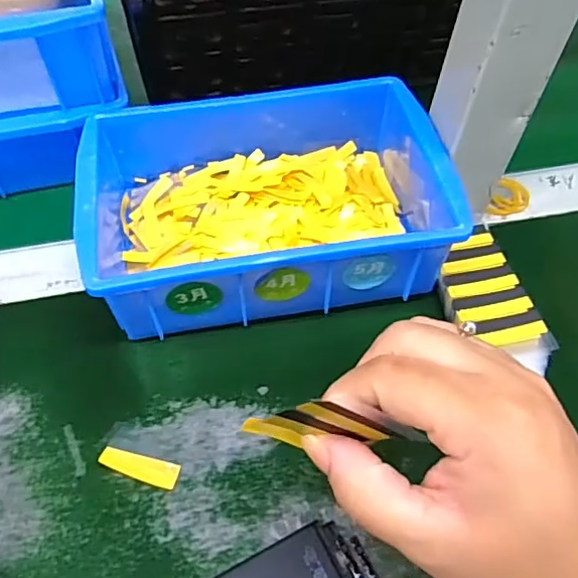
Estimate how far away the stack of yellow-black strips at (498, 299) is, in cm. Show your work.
Opposite edges: (461, 242), (543, 375)
Real size ~ 9.1 cm
Size in the image = sqrt((543 - 461)**2 + (375 - 242)**2) = 156 px
Focal length ~ 570 px
Depth = focal length * real size / size in the image = 570 * 9.1 / 156 = 33.2 cm
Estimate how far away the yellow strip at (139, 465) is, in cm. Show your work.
Opposite edges: (99, 456), (178, 479)
Real size ~ 4.1 cm
Size in the image = sqrt((178 - 99)**2 + (479 - 456)**2) = 82 px
Depth = focal length * real size / size in the image = 570 * 4.1 / 82 = 28.5 cm
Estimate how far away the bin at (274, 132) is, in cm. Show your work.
Opposite edges: (73, 237), (460, 177)
Real size ~ 23.3 cm
Size in the image = sqrt((460 - 73)**2 + (237 - 177)**2) = 392 px
Depth = focal length * real size / size in the image = 570 * 23.3 / 392 = 33.9 cm
